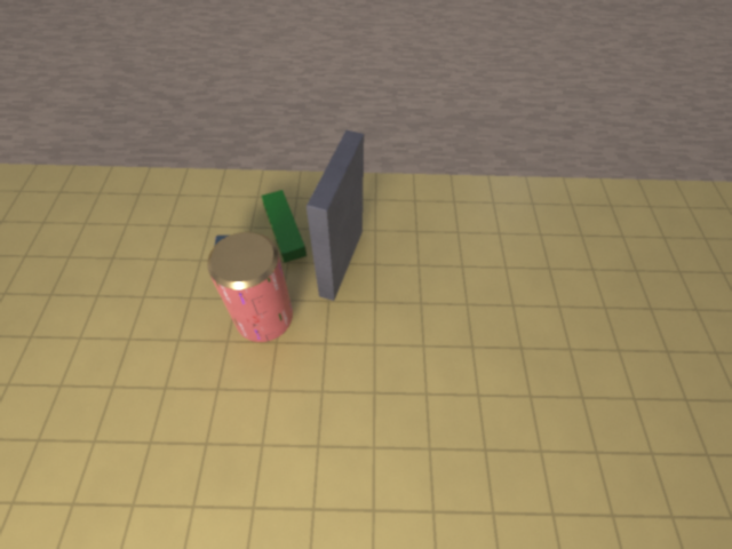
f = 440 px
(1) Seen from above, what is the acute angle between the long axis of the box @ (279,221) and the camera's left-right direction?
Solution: 69 degrees.
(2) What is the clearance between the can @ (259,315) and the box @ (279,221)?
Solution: 1.8 in.
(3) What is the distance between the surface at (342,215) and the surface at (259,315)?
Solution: 5.2 in.
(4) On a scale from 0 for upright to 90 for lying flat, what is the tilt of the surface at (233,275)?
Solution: 90 degrees.
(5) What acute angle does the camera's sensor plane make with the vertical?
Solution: 56 degrees.
